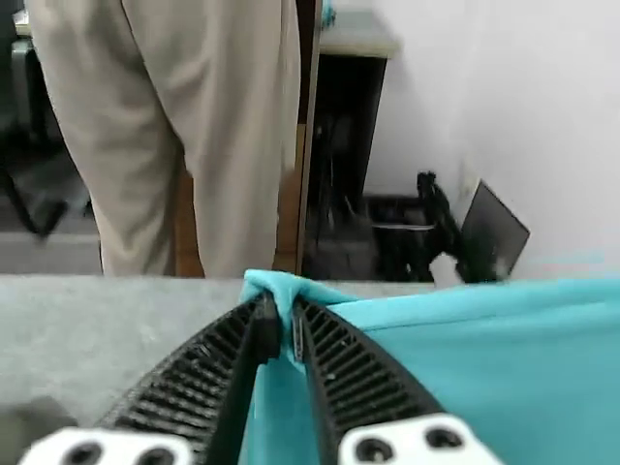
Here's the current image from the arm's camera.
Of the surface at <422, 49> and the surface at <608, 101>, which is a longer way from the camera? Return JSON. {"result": "surface at <422, 49>"}
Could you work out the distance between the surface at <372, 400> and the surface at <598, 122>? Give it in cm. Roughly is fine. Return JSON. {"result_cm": 91}
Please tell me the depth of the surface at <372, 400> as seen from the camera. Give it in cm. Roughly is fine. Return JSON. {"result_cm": 9}
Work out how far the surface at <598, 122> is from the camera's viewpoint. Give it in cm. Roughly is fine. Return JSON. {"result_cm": 80}
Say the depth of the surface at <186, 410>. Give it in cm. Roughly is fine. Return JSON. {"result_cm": 8}
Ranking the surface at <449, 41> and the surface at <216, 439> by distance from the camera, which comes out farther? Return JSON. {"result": "surface at <449, 41>"}
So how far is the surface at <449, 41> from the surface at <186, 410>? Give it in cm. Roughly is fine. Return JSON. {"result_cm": 141}
